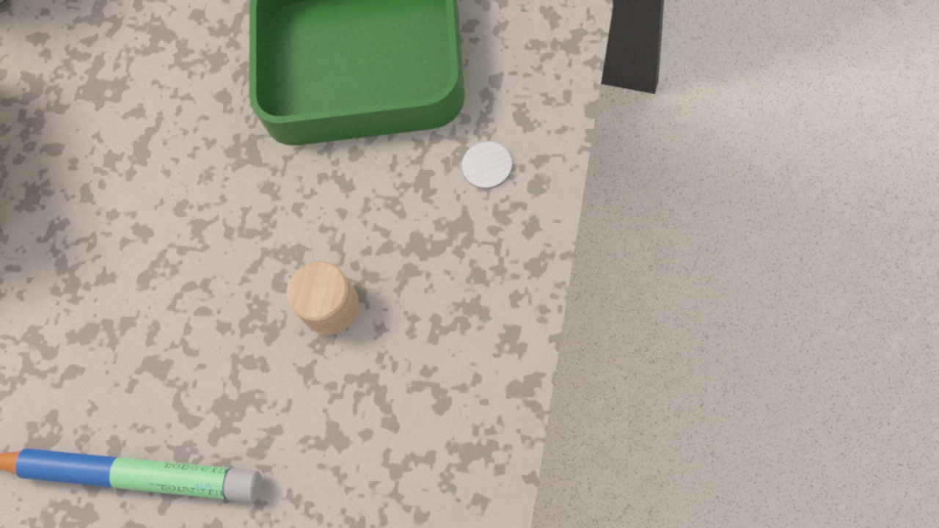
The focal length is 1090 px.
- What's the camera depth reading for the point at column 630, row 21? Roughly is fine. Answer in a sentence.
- The distance from the camera to the point at column 630, row 21 comes out to 1.23 meters.
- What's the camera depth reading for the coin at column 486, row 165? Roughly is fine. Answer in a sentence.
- The distance from the camera to the coin at column 486, row 165 comes out to 0.52 meters.
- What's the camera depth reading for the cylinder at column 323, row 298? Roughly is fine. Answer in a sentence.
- The distance from the camera to the cylinder at column 323, row 298 comes out to 0.48 meters.
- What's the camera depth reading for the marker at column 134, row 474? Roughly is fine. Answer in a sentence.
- The distance from the camera to the marker at column 134, row 474 comes out to 0.48 meters.
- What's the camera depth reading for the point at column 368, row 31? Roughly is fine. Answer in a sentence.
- The distance from the camera to the point at column 368, row 31 comes out to 0.55 meters.
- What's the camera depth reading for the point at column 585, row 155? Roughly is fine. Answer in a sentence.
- The distance from the camera to the point at column 585, row 155 comes out to 0.52 meters.
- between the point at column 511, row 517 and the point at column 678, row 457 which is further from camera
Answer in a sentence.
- Ranking the point at column 511, row 517 and the point at column 678, row 457 by depth, the farther comes out as the point at column 678, row 457.
